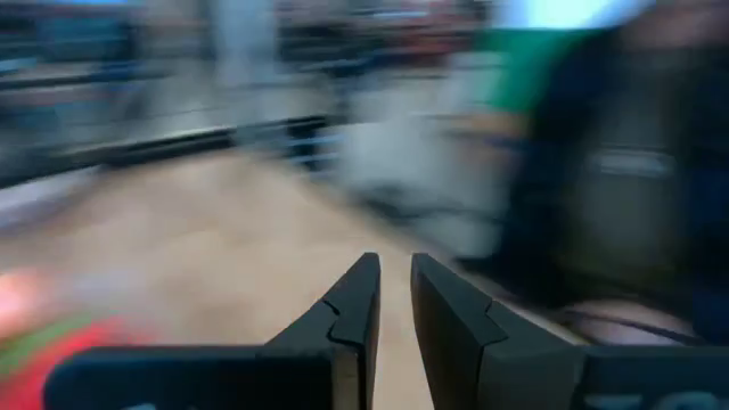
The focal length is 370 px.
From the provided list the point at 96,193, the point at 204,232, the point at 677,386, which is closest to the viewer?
the point at 677,386

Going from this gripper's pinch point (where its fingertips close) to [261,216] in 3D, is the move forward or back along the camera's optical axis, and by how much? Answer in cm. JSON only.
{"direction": "forward", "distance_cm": 38.1}

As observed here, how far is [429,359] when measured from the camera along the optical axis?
86 mm

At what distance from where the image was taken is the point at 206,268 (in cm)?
39.1

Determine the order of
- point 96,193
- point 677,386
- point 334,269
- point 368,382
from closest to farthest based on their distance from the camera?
1. point 677,386
2. point 368,382
3. point 334,269
4. point 96,193

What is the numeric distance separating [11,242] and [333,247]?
0.37m

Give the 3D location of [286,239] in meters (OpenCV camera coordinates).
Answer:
(-0.097, 0.037, 0.444)

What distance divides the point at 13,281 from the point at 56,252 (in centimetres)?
5.2

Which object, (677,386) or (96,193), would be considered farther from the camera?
(96,193)

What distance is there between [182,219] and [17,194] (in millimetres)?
225

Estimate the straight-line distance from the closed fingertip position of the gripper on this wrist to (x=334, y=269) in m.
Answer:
0.29

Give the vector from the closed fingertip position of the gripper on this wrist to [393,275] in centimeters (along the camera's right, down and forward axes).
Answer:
(1.6, 4.7, 25.7)

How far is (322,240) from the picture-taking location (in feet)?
1.45

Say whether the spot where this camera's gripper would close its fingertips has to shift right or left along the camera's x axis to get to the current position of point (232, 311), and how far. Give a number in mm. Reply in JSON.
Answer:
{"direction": "left", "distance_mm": 132}

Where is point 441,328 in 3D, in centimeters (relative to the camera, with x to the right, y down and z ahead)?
(1.6, 2.5, 7.7)

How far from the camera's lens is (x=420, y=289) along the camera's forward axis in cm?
9.0

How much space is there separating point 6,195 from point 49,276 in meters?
0.20

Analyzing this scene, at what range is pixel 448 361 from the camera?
0.07m

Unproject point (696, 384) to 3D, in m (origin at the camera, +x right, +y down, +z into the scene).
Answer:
(0.033, 0.018, 0.036)

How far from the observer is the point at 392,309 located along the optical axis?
12.60 inches

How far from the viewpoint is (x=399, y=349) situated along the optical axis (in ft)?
0.92

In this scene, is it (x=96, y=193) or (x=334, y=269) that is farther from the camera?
(x=96, y=193)

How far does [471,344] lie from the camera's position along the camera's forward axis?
0.204ft

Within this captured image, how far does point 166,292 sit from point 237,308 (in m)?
0.08

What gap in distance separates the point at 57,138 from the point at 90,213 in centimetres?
22.3

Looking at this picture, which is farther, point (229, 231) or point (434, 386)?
point (229, 231)

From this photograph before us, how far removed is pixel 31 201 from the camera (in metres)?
0.47
